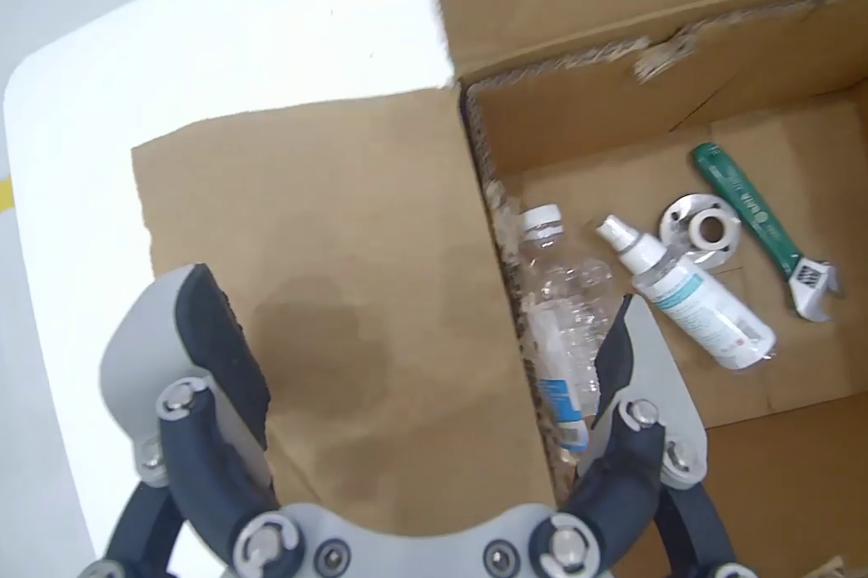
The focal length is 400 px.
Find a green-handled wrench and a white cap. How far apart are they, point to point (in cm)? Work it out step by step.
Green-handled wrench: at (810, 279), depth ≈ 26.8 cm
White cap: at (640, 252), depth ≈ 26.7 cm
Offset across the image ≈ 13.1 cm
Depth offset = 26.8 − 26.7 = 0.1 cm
Straight-line distance = √(offset across the image² + depth offset²) = √(13.1² + 0.1²) = 13.1 cm
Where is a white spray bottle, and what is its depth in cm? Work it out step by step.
Location: (685, 292)
Opposite edges: (604, 220), (760, 359)
Apparent span = √((760 − 604)² + (359 − 220)²) = 209 px
True span ≈ 13.5 cm
Distance = focal length × true span / apparent span = 400 × 13.5 / 209 = 25.8 cm
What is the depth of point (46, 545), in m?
0.42
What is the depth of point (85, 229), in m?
0.37
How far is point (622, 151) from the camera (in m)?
0.30
